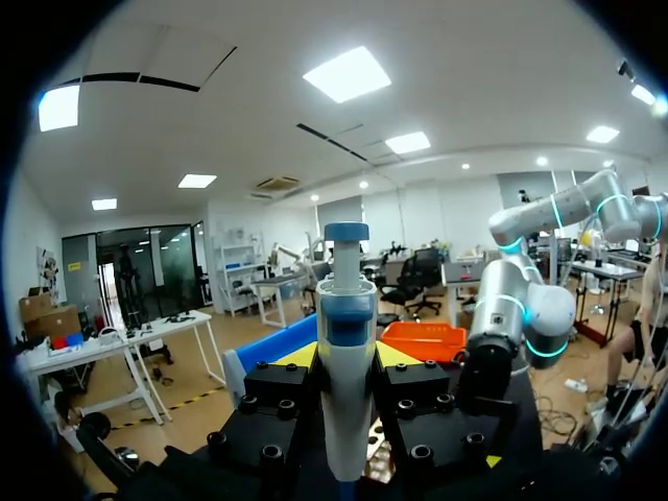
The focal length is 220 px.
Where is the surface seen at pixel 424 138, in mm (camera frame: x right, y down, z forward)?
(1136, -1773, 2696)

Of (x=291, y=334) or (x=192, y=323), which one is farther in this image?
(x=192, y=323)

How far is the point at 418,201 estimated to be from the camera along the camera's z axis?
512.7 centimetres

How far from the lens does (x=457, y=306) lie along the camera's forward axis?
2.98m

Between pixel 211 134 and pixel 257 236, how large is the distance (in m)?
3.35

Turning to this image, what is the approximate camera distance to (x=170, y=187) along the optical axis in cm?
286.5

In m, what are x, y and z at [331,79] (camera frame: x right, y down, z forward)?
(-0.116, -1.517, 1.390)

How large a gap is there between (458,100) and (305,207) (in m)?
5.37

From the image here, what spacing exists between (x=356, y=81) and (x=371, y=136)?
129.8cm

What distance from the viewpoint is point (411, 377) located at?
67mm

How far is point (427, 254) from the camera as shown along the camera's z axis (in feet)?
11.51

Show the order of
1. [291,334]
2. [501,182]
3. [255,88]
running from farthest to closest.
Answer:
1. [501,182]
2. [255,88]
3. [291,334]

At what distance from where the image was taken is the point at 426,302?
318.5 cm

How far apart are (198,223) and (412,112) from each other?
17.113 feet

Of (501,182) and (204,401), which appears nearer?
(204,401)

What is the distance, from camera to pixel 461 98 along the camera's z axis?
1683 mm

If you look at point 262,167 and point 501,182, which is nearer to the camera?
point 262,167

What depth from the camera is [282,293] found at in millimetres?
5186

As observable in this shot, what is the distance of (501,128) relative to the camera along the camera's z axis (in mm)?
2189

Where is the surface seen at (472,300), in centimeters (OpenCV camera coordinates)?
(171.5, 52.2, 262.1)

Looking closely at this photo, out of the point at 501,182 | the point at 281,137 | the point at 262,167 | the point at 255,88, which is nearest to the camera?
the point at 255,88

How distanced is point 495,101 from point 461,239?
3.54m

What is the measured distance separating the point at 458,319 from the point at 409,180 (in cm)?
361.4
